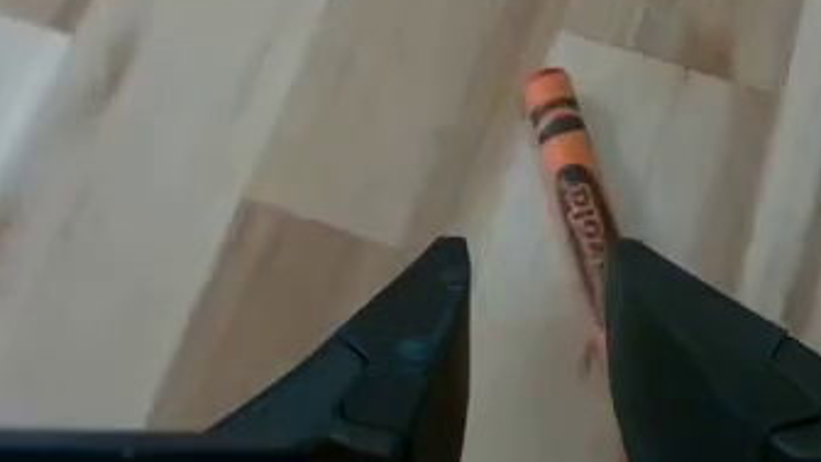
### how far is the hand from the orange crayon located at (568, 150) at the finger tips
3.3 cm

